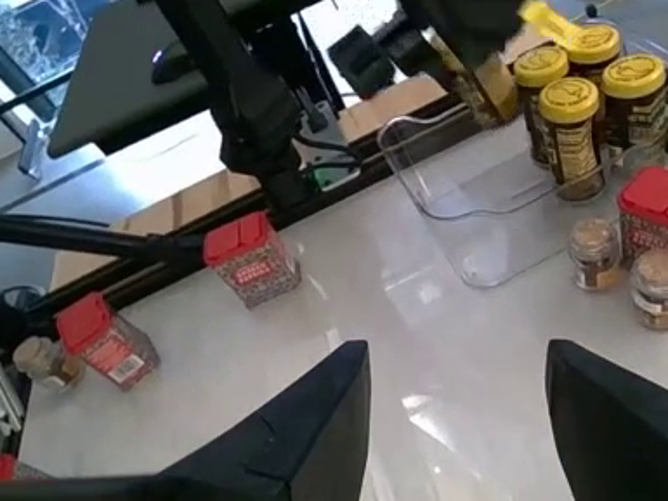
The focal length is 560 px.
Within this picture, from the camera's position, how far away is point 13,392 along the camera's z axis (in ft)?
2.170

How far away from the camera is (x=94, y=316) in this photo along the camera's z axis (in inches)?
22.71

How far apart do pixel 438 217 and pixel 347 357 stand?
507mm

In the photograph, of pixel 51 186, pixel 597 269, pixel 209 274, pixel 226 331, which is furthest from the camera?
pixel 51 186

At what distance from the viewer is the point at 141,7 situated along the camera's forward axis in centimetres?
128.9

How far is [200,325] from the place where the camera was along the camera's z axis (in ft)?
2.076

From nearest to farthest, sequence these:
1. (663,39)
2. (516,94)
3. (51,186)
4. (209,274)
1. (516,94)
2. (209,274)
3. (663,39)
4. (51,186)

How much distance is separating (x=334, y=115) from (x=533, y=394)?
1.607 feet

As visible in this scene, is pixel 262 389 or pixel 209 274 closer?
pixel 262 389

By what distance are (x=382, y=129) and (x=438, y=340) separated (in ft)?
0.948

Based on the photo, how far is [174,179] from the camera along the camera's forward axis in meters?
2.561

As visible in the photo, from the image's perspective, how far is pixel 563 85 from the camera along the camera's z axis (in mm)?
463

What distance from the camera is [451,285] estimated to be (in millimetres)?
522

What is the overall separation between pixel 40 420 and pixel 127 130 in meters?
0.489

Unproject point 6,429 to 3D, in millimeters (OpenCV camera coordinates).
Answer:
(-346, 192, 645)

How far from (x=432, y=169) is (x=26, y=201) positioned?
2.881m

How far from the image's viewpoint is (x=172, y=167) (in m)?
2.645

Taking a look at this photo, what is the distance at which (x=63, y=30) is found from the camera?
10.759 feet

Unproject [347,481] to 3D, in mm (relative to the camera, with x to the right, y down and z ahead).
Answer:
(2, 34, 83)

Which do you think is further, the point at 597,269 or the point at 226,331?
the point at 226,331

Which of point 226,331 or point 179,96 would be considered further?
point 179,96

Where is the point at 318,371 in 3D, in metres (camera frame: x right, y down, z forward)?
(-0.002, 0.019, 0.090)

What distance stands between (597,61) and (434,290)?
0.256 metres
